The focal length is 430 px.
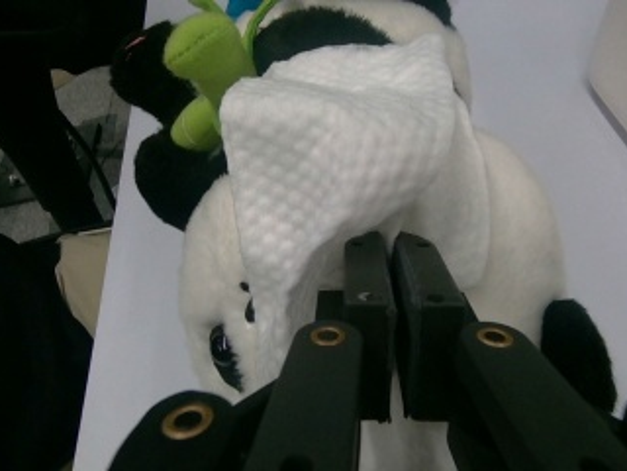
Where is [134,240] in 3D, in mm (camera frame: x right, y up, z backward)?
(-108, -3, -265)

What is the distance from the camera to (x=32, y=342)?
1.081 ft

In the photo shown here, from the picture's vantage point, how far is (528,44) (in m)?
0.323

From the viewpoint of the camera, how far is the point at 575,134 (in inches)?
10.36

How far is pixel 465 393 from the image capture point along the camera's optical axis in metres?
0.067

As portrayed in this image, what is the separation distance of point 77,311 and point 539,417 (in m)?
0.383

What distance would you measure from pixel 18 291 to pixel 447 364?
1.237 feet

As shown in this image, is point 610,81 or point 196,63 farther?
point 610,81

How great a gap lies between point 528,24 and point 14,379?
474 mm

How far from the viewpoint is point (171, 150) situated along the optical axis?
0.176 metres

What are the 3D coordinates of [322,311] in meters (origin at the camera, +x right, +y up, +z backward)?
(0.002, -0.015, -0.088)

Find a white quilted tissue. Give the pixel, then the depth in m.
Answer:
[349,156], 0.093 m

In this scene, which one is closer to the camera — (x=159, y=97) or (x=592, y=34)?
(x=159, y=97)

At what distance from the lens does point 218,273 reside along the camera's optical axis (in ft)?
0.396

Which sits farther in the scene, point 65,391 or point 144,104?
point 65,391

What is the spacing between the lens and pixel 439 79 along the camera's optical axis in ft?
0.374

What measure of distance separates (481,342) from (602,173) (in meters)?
0.236

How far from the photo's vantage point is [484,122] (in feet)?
0.921
